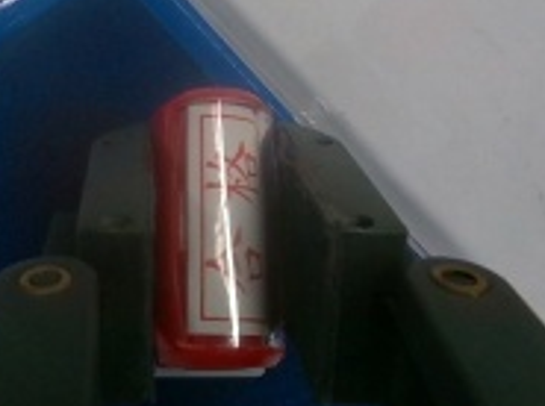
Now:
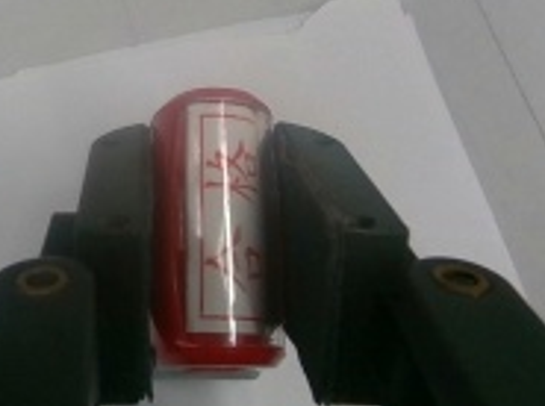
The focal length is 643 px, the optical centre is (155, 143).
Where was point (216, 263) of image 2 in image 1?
moved
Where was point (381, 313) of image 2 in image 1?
on the gripper
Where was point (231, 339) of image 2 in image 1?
moved
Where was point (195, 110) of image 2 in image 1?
moved
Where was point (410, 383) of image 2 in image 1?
on the gripper
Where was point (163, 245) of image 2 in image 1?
on the gripper
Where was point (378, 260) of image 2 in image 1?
on the gripper
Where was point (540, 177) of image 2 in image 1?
out of view
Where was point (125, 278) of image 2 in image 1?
on the gripper
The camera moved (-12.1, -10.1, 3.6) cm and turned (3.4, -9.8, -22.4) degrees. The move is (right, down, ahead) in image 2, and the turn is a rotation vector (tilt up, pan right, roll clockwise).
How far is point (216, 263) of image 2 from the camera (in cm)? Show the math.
Same point in image 1: it moved, so can't triangulate
Depth ≈ 8.7 cm
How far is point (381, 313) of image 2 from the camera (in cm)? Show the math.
Same point in image 1: it moves with the camera, so can't triangulate
Depth ≈ 7.4 cm
